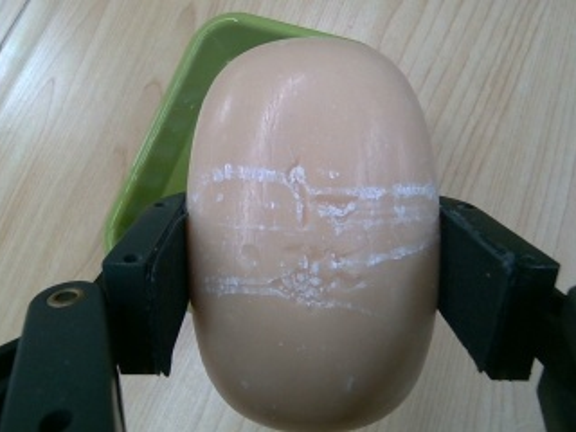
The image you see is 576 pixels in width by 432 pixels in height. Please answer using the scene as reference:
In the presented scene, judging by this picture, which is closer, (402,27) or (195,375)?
(195,375)

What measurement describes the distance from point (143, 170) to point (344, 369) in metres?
0.126

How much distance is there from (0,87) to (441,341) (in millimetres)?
283

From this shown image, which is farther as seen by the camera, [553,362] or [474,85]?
[474,85]

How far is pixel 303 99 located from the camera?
0.080 meters

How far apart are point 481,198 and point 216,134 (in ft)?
0.476

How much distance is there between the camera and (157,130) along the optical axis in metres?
0.168

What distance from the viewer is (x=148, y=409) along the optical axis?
179 mm

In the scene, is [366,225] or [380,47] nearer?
[366,225]

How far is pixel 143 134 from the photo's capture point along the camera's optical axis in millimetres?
210

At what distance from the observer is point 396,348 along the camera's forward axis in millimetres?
81

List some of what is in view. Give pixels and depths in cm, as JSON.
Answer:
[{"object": "soap bar", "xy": [312, 225], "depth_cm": 7.7}, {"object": "lime-green plastic soap dish", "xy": [164, 135], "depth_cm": 17.1}]

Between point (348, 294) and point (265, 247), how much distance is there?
0.019 meters

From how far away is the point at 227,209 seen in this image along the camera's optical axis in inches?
3.14

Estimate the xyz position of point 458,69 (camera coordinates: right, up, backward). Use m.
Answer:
(0.084, 0.073, -0.197)

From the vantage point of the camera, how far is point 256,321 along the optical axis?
0.079 m

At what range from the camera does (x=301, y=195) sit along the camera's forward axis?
0.077 m

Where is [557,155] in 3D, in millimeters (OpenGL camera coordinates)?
(122, 28, -183)
